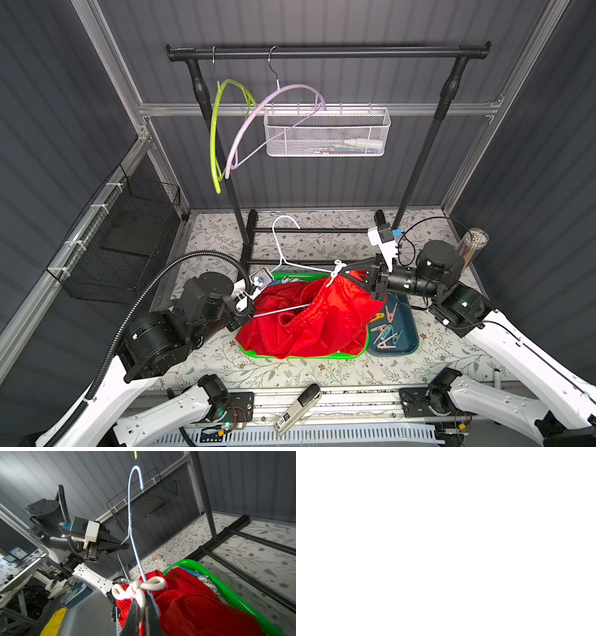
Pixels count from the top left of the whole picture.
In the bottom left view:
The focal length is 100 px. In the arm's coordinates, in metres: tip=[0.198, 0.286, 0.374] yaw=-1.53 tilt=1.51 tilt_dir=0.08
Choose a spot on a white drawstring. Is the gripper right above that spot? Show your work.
White drawstring: at (144, 587)
Where the gripper would land: (144, 600)
Gap right in the picture ≈ 0.007 m
Gap up in the picture ≈ 0.004 m
Picture right, in the arm's axes = (cos(yaw), sin(yaw)) = (cos(-1.53), sin(-1.53)) = (0.041, -0.999)
Picture up, in the arm's axes = (-sin(yaw), cos(yaw)) = (0.999, 0.041)
Move = gap right × picture right + gap up × picture up = 0.007 × (0.041, -0.999) + 0.004 × (0.999, 0.041) = (0.004, -0.007) m
New position = tip + move = (0.198, 0.286) + (0.004, -0.007) = (0.202, 0.279) m
Length of the move = √(0.004² + (-0.007)²) = 0.008 m
Lined up (within 0.02 m)? 0.008 < 0.02, so yes
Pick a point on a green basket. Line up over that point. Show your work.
Green basket: at (187, 561)
Where the gripper would land: (144, 600)
Gap right in the picture ≈ 0.066 m
Gap up in the picture ≈ 0.274 m
Picture right, in the arm's axes = (cos(yaw), sin(yaw)) = (cos(-1.53), sin(-1.53)) = (0.041, -0.999)
Picture up, in the arm's axes = (-sin(yaw), cos(yaw)) = (0.999, 0.041)
Move = gap right × picture right + gap up × picture up = 0.066 × (0.041, -0.999) + 0.274 × (0.999, 0.041) = (0.276, -0.055) m
New position = tip + move = (0.198, 0.286) + (0.276, -0.055) = (0.474, 0.231) m
Length of the move = √(0.276² + (-0.055)²) = 0.281 m
Lined up to begin with (within 0.02 m)? 0.281 ≥ 0.02, so no
